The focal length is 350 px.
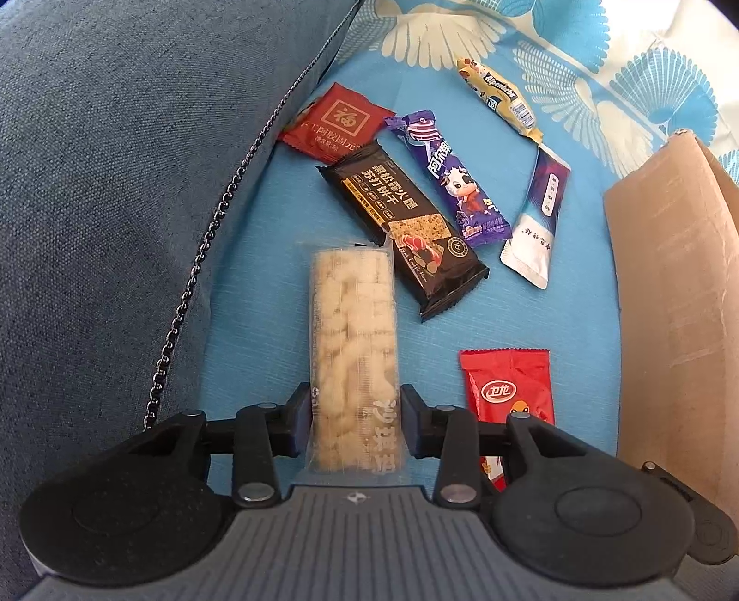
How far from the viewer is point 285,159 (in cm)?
22.0

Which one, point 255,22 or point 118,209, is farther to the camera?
point 255,22

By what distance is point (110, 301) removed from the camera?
0.278 feet

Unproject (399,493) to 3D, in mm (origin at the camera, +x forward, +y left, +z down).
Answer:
(61, -8, 37)

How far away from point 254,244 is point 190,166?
0.284ft

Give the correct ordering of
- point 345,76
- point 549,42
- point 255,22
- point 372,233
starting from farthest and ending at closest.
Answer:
1. point 549,42
2. point 345,76
3. point 372,233
4. point 255,22

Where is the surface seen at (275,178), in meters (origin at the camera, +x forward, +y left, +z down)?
(0.214, 0.056, -0.087)

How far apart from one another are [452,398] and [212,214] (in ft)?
0.515

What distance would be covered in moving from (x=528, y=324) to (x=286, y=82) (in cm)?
22.1

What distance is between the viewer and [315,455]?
13.1 cm

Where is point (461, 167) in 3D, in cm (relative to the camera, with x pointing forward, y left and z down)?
(21.1, -6.9, -9.5)

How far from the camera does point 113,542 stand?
3.8cm

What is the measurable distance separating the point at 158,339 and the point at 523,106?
1.090 ft

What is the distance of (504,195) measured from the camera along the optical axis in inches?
9.38

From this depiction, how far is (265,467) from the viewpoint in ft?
0.224

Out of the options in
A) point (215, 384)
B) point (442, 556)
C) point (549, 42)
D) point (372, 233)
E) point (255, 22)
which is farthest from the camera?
point (549, 42)

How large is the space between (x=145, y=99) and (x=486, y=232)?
19.7 cm

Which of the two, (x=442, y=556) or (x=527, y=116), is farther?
(x=527, y=116)

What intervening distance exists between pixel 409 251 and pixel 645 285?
20.1 centimetres

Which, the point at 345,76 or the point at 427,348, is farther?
the point at 345,76

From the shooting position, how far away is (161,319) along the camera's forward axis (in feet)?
0.393

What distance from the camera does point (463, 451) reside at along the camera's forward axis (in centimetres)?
7.5

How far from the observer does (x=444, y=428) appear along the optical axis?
9.7cm
